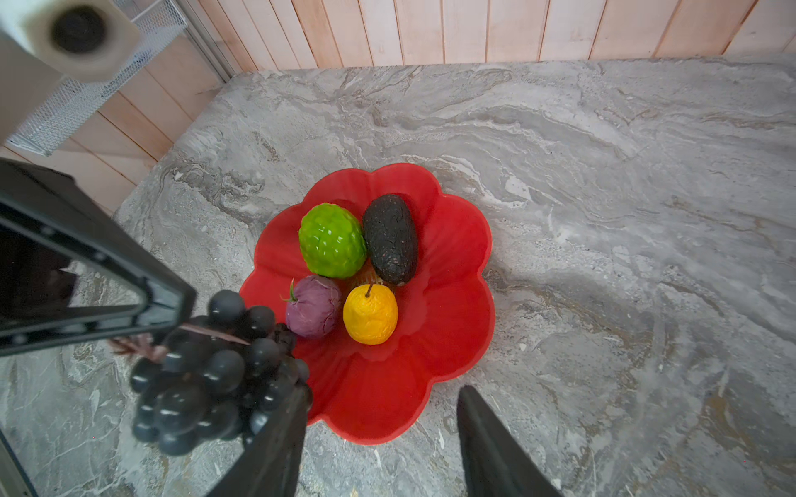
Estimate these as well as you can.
Prompt: I'm curious how wide the yellow fruit seen at (371, 307) is. Round it.
Response: Approx. 2 inches.

Prompt: Please give distance of the purple fruit seen at (313, 304) from the red fruit bowl seen at (371, 384). Round it.
Response: Approx. 3 inches.

Prompt: Planning a pinch grasp: is the bumpy green ball seen at (330, 232) narrower than the 5 inches finger gap? Yes or no?
Response: Yes.

Prompt: depth from camera for the purple fruit seen at (313, 304)
Round it.
Response: Approx. 10 inches.

